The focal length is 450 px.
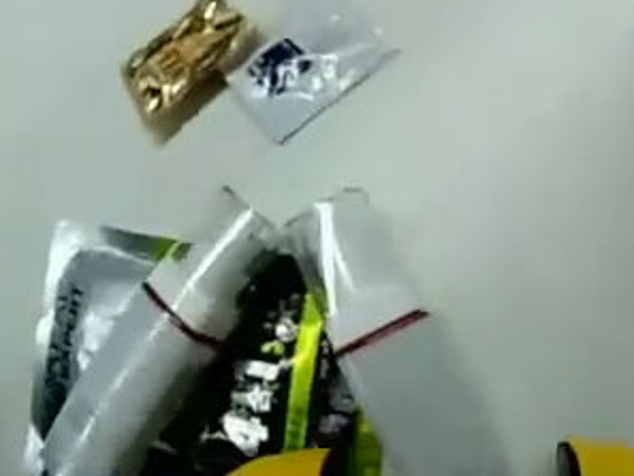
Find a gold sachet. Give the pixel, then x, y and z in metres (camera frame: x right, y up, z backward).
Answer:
[176,62], at (-0.072, 0.082, -0.201)

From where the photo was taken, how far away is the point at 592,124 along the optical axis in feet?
0.469

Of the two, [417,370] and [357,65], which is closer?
[417,370]

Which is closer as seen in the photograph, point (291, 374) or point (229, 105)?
point (291, 374)

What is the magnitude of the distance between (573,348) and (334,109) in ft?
0.404

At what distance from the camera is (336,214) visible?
0.453 feet

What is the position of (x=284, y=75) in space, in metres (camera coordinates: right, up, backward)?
(-0.016, 0.067, -0.182)

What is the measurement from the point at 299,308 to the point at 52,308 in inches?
4.92

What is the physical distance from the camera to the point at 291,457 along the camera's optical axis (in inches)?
3.83

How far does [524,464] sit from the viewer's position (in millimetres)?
119

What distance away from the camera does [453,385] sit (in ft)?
0.426

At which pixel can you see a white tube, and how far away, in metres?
[417,372], 0.119 metres

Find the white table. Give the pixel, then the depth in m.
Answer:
[592, 201], 0.136 m

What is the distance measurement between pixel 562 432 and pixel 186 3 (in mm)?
261

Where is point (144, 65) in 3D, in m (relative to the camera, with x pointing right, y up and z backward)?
(-0.093, 0.086, -0.209)

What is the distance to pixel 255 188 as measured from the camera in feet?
0.560

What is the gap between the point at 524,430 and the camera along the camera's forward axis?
123 mm

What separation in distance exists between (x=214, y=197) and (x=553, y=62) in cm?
14.5

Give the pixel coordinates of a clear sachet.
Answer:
[297, 67]

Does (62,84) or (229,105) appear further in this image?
(62,84)

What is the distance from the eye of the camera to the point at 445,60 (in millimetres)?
166
